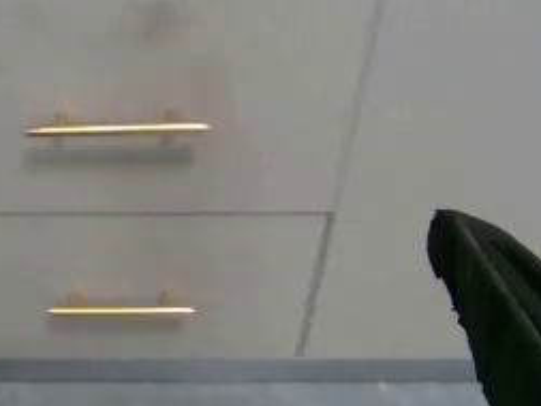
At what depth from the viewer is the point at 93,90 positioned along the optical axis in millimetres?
591

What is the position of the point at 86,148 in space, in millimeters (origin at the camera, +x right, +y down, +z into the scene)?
(-171, -52, 631)

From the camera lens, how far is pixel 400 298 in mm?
841

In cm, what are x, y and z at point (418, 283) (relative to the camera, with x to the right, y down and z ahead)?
(15.8, 9.1, 82.5)

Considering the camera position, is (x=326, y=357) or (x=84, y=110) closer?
(x=84, y=110)

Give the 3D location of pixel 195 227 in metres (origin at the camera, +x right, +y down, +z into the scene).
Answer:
(-0.079, 0.025, 0.717)

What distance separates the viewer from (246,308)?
32.18 inches

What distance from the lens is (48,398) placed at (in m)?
0.781

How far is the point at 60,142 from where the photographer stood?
24.42 inches

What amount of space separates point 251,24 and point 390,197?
245 millimetres

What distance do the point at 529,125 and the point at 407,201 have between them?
126 millimetres

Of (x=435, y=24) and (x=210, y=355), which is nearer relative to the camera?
(x=435, y=24)

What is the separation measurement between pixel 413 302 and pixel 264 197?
253 millimetres

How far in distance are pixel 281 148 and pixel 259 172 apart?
0.104ft

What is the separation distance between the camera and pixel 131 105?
608 millimetres

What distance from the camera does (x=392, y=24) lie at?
23.83 inches

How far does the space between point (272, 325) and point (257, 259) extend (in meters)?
0.123

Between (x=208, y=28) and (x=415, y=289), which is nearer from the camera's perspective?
(x=208, y=28)

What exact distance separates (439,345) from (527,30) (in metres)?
0.425

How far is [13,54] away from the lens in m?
0.555

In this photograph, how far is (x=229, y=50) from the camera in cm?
59.0
